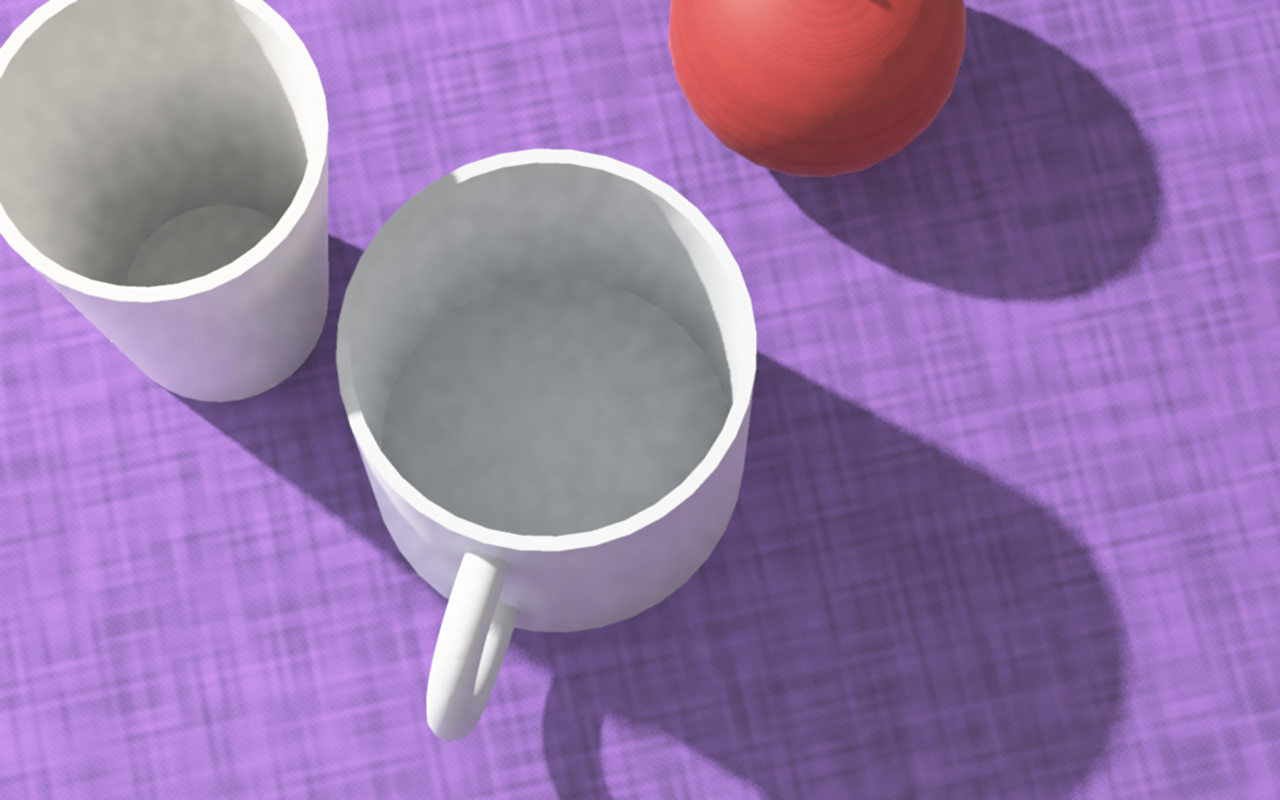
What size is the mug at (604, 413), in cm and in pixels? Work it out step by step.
Physical size ≈ 8.6 cm
Edges: (369, 476), (754, 374)
Size in the image = √((754 − 369)² + (476 − 374)²) = 398 px
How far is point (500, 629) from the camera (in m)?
0.70
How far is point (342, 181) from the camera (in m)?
0.76
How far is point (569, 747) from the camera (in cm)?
72.1
